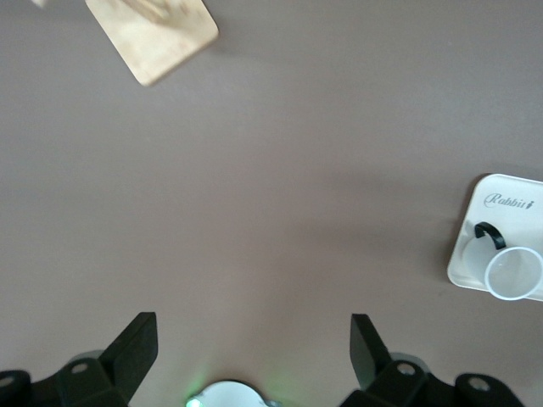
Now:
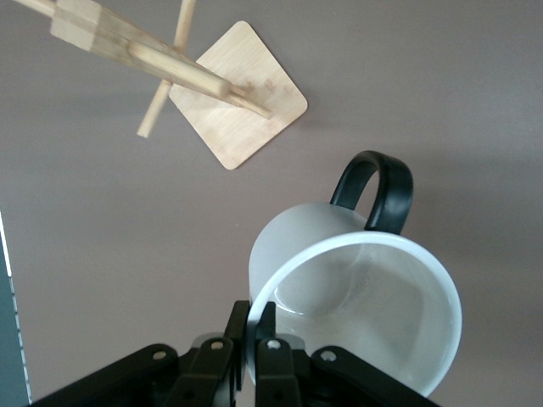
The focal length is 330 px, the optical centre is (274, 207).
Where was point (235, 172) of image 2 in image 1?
[150, 90]
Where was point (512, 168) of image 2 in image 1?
[385, 109]
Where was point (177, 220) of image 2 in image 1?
[90, 130]
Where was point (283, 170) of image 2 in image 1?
[193, 90]
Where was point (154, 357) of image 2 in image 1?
on the gripper
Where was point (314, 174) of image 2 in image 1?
[221, 97]
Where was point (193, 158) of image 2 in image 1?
[109, 71]
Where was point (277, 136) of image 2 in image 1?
[189, 57]
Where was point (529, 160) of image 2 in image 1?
[399, 104]
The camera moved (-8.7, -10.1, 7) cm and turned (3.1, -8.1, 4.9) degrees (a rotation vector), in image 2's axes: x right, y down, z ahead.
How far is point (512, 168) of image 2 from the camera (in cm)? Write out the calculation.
Match in image 1: (385, 109)
Lens distortion: small
Without the rotation = (385, 109) rotated by (-3.1, 8.1, -4.9) degrees = (429, 112)
Parallax in x = 429 - 512 = -83 px
Pixels from centre = 429 - 274 = 155 px
Depth = (focal length * move right - pixels from centre * move ahead) / parallax = (330 * (-8.7) - 155 * 7) / (-83) = (-2871 - 1085) / (-83) = -3956 / (-83) = 47.7 cm
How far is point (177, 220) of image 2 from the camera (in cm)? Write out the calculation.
Match in image 1: (90, 130)
Lens distortion: small
Without the rotation = (90, 130) rotated by (-3.1, 8.1, -4.9) degrees = (144, 166)
Parallax in y = 166 - 220 = -54 px
Pixels from centre = 166 - 207 = -41 px
Depth = (focal length * move down - pixels from centre * move ahead) / parallax = (330 * (-10.1) - (-41) * 7) / (-54) = (-3333 - (-287)) / (-54) = -3046 / (-54) = 56.4 cm
